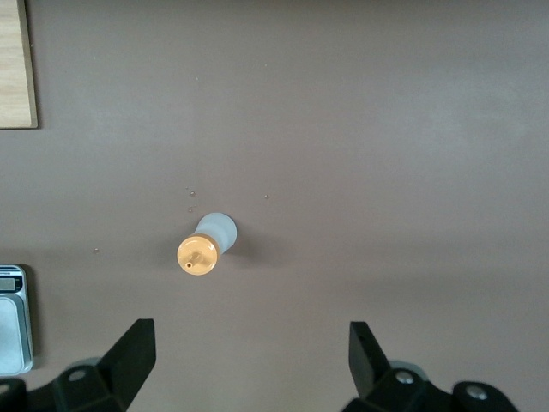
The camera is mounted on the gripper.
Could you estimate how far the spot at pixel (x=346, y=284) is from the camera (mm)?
Approx. 607 mm

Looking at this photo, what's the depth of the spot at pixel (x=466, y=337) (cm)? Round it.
Approx. 62 cm

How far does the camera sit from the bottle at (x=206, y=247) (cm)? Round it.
Approx. 44 cm

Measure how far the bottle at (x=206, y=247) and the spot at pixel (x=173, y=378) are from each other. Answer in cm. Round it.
Approx. 35 cm

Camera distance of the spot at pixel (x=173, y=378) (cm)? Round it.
Approx. 63 cm

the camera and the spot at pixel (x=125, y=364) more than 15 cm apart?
No

